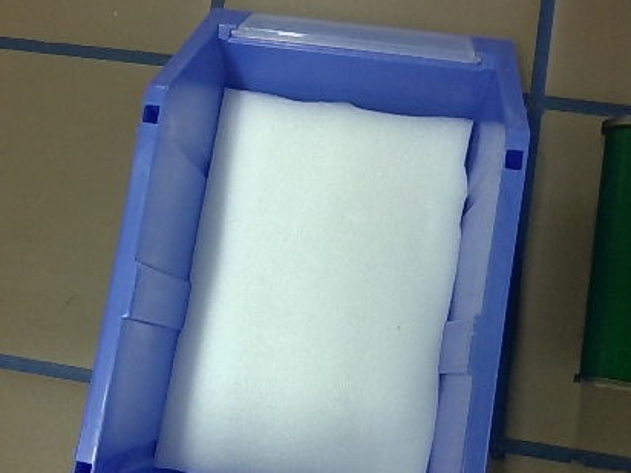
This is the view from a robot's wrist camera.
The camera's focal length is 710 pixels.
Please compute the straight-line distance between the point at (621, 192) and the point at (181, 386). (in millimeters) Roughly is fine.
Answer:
296
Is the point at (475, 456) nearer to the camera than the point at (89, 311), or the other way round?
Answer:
point at (475, 456)
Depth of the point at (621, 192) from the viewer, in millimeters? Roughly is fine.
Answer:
429
